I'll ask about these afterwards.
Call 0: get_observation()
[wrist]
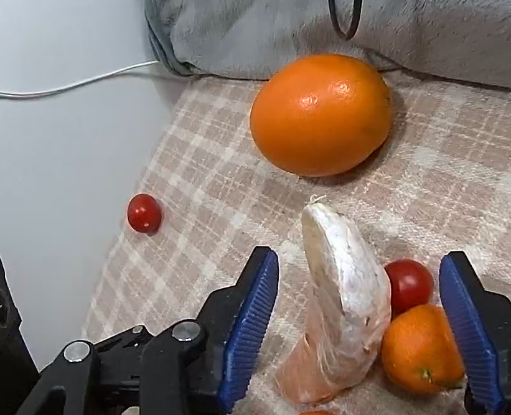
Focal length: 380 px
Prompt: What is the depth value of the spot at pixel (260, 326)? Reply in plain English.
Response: Its depth is about 4.2 inches.

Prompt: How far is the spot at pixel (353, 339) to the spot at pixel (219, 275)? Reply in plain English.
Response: About 5.2 inches.

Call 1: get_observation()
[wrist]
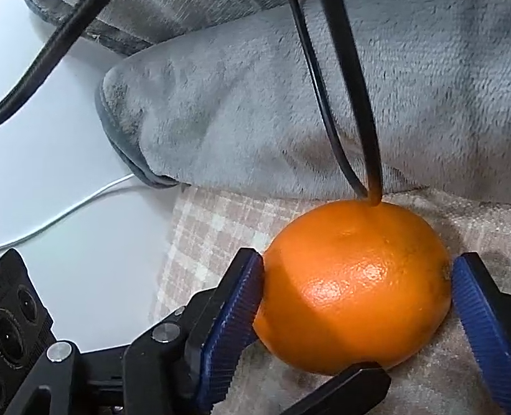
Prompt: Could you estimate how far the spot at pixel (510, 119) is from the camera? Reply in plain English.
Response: I'd say 3.0 inches.

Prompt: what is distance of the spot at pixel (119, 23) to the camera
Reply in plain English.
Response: It's roughly 9.0 inches from the lens.

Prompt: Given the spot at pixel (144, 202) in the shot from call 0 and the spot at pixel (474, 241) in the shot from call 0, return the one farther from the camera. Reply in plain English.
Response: The spot at pixel (144, 202) in the shot from call 0, it's more distant.

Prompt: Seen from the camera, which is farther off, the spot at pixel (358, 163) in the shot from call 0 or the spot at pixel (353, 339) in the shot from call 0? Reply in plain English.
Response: the spot at pixel (358, 163) in the shot from call 0

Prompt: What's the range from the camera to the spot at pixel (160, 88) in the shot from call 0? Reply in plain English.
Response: I'd estimate 15.5 inches.

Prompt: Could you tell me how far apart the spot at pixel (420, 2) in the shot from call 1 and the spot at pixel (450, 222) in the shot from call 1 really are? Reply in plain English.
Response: I get 3.5 inches.

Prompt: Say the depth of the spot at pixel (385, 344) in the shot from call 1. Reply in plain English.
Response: Its depth is about 4.2 inches.

